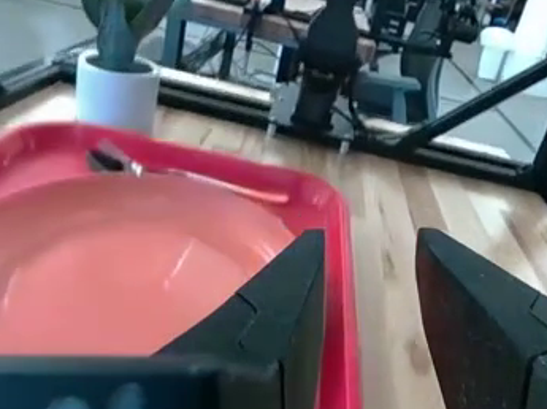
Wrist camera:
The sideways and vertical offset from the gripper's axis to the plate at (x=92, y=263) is 0.196 metres left and 0.153 metres down.
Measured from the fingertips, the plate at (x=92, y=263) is 0.353 metres away.
